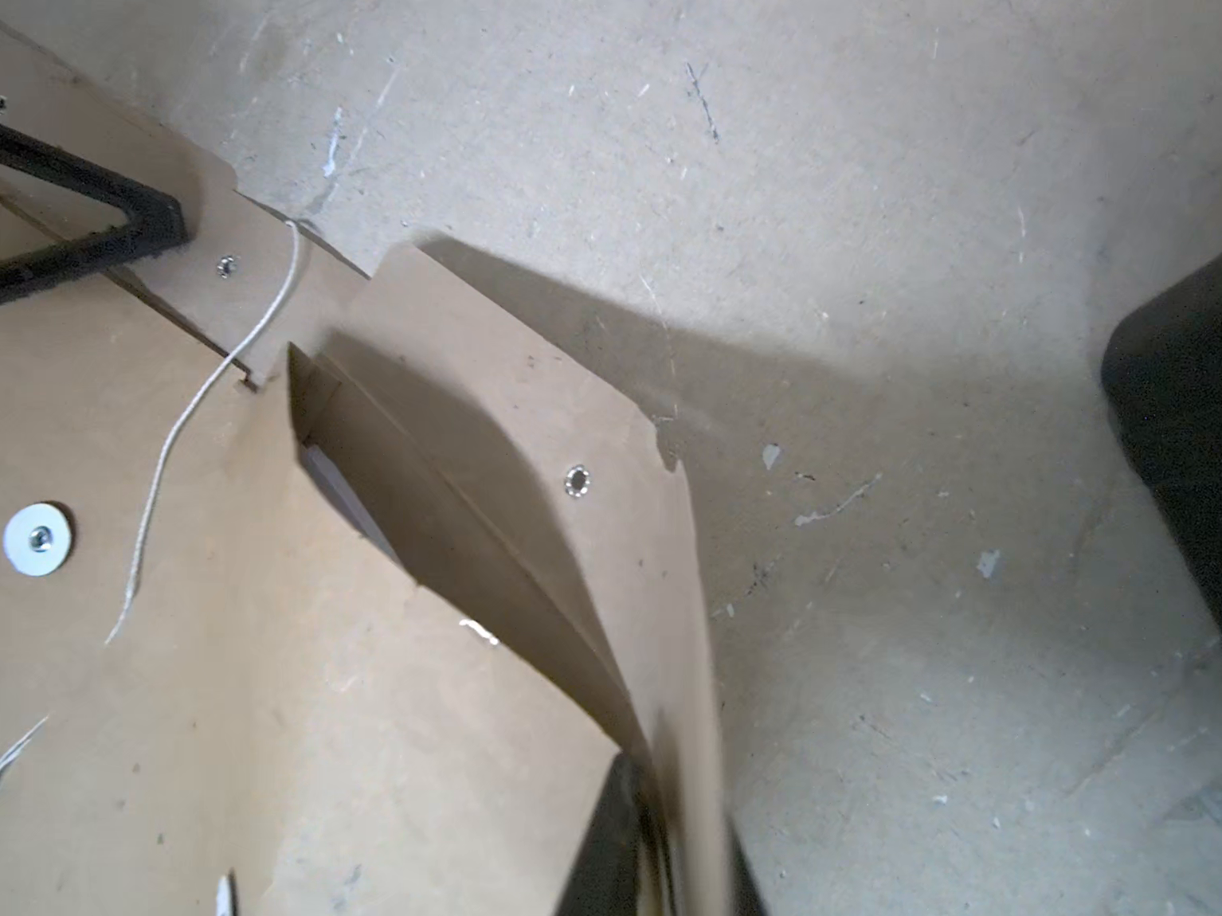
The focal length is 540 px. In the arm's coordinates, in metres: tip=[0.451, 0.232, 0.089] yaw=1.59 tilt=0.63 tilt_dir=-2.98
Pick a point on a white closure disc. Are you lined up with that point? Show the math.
White closure disc: at (39, 535)
Spot straight below the gripper: (680, 690)
Offset right in the image ≈ -0.227 m
Offset up in the image ≈ 0.043 m
Image right, in the arm's axes = (cos(yaw), sin(yaw)) = (cos(1.59), sin(1.59)) = (-0.019, 1.000)
Image up, in the arm's axes = (-sin(yaw), cos(yaw)) = (-1.000, -0.019)
Move = offset right × image right + offset up × image up = -0.227 × (-0.019, 1.000) + 0.043 × (-1.000, -0.019) = (-0.039, -0.228) m
New position = tip + move = (0.451, 0.232) + (-0.039, -0.228) = (0.412, 0.004) m
Length of the move = √((-0.039)² + (-0.228)²) = 0.231 m
Lined up (within 0.02 m)? 0.231 ≥ 0.02, so no
